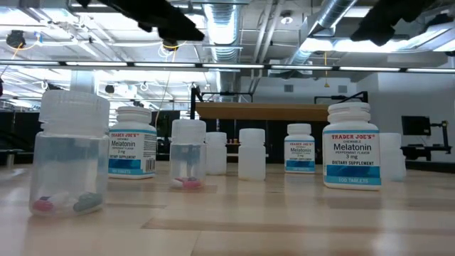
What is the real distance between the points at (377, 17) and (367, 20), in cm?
1.3
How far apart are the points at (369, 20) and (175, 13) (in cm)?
28.7
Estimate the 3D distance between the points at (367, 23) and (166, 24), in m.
0.299
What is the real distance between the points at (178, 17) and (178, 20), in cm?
0.4
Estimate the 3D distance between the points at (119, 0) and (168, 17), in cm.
6.9
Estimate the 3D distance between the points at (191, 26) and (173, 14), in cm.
2.9
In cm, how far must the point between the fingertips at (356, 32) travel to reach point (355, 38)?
2.0
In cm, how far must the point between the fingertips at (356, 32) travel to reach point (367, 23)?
2.5
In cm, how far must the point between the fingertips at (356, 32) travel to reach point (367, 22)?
2.5
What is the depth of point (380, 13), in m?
0.344
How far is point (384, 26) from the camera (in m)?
0.396
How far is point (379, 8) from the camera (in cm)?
34.4
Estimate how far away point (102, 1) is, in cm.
37.4
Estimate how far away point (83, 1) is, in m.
0.384
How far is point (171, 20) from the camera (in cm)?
33.3
